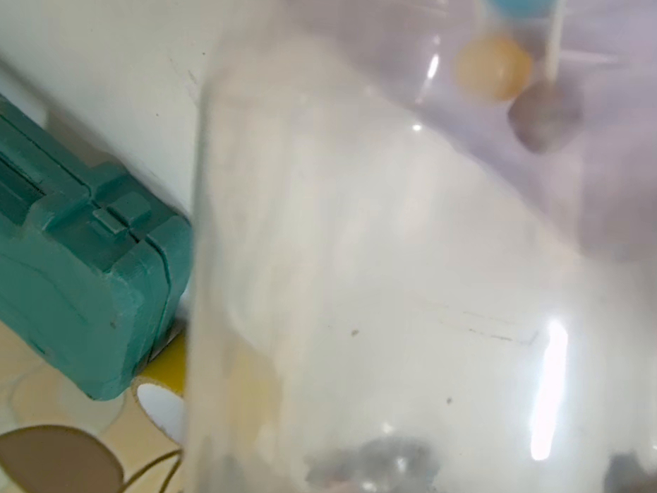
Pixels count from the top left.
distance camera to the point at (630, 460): 70 millimetres
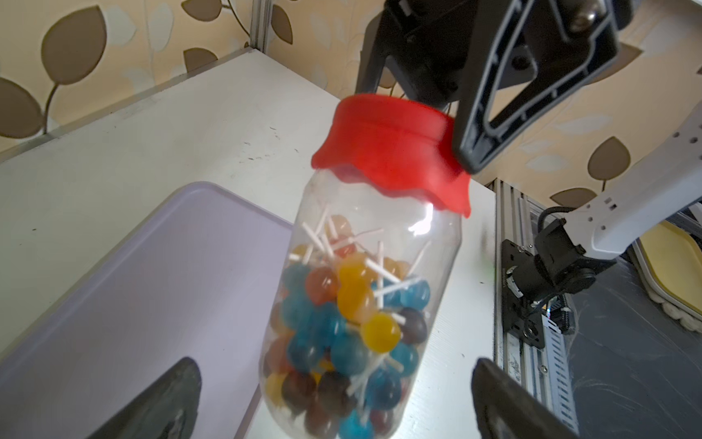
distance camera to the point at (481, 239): 575 millimetres
